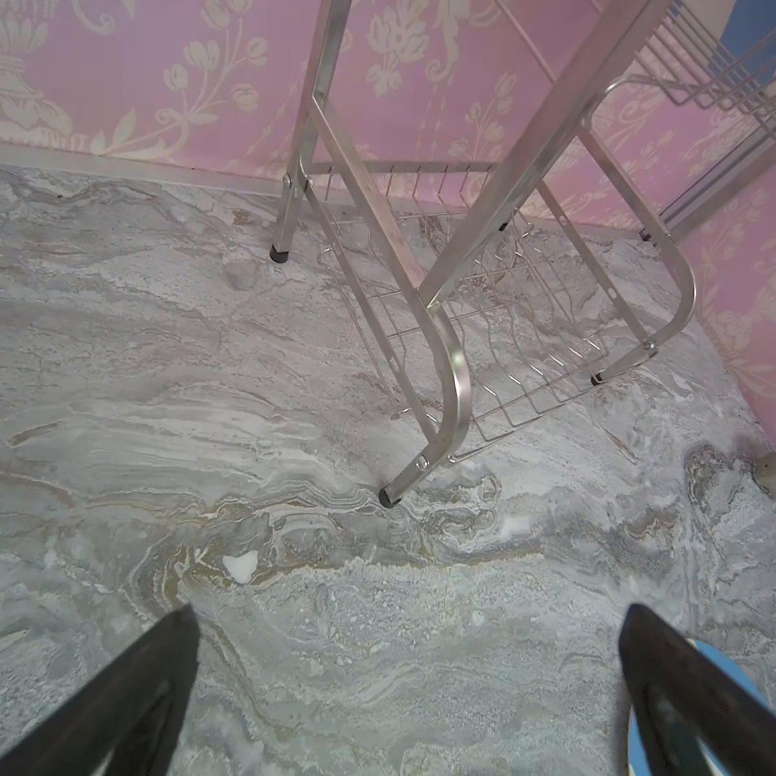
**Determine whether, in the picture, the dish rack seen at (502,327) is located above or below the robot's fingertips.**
Above.

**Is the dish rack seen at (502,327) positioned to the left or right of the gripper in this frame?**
Right.

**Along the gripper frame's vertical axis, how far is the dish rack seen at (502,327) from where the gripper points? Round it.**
Down: 8 cm.

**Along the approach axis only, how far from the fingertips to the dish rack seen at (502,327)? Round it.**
Approximately 40 cm.

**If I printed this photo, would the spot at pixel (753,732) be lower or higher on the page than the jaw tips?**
Lower.

